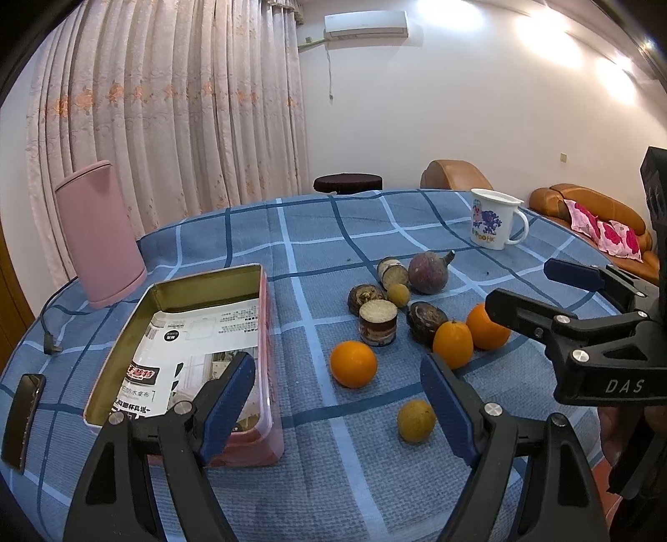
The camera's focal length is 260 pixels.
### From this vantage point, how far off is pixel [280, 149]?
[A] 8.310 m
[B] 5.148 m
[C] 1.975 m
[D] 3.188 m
C

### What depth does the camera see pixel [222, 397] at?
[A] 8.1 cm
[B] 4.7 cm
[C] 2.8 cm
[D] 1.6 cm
A

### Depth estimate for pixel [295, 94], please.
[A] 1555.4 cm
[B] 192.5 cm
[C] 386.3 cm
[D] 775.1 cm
B

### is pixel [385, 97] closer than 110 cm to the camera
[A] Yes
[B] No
B

